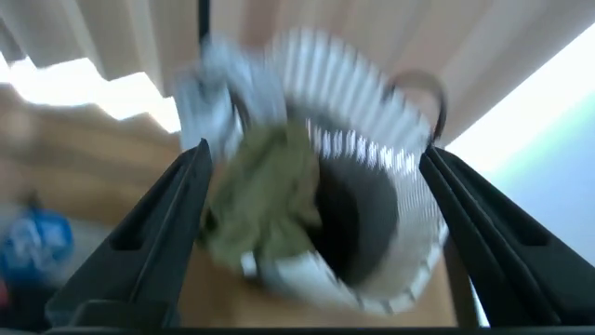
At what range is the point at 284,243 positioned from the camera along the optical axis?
35.9cm

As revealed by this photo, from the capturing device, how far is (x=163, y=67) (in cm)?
88.1

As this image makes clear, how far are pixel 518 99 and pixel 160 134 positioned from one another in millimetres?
999

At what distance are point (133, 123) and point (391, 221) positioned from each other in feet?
2.483

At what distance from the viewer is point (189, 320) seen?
662mm

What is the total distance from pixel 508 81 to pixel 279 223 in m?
0.813

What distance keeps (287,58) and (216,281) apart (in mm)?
547

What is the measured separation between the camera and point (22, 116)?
31.83 inches

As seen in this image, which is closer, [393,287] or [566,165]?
[393,287]

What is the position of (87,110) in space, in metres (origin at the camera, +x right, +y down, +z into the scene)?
(-0.597, -0.169, 0.861)

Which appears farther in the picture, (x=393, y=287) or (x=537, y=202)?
(x=537, y=202)

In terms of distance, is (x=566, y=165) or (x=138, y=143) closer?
(x=566, y=165)

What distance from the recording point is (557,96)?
28.13 inches

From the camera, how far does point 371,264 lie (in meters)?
0.600

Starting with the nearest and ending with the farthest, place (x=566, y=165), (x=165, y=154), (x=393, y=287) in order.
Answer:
(x=393, y=287) → (x=566, y=165) → (x=165, y=154)

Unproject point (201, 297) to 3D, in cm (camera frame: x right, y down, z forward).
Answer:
(-21.7, 29.6, 69.4)

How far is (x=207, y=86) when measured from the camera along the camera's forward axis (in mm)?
422

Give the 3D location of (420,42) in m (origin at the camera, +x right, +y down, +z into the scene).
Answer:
(0.345, -0.348, 0.823)

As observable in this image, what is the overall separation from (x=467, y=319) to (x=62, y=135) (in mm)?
1201

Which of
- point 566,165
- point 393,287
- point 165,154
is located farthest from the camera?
point 165,154

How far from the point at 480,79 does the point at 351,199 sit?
0.567 meters

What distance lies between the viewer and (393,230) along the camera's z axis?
1.883 feet

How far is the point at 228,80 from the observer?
1.327 feet
